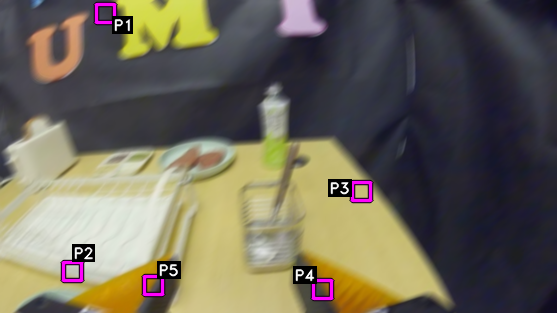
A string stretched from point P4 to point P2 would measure 30.7 cm.
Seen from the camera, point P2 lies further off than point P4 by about 8.9 cm.
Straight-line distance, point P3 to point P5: 49.3 cm.
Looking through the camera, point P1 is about 53.3 cm away.
